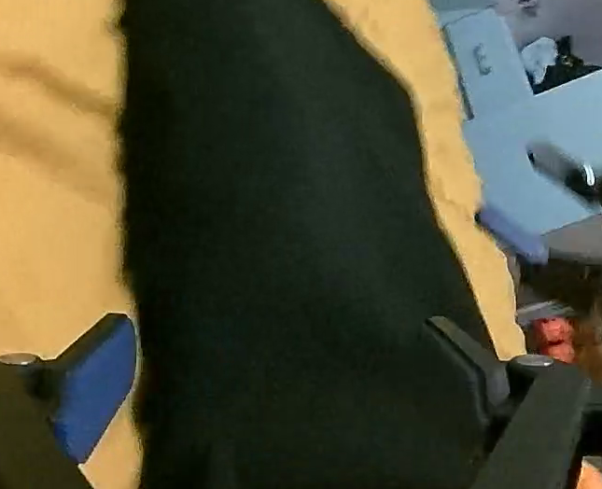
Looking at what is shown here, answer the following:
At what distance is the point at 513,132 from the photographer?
2.002 metres

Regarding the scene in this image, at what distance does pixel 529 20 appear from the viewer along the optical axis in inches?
87.41

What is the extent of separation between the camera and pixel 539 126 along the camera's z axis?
6.426ft

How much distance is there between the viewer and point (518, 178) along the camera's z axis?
6.433 ft

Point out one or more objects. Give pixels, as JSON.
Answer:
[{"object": "small black knit garment", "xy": [260, 140]}]

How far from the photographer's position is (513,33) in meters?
2.265
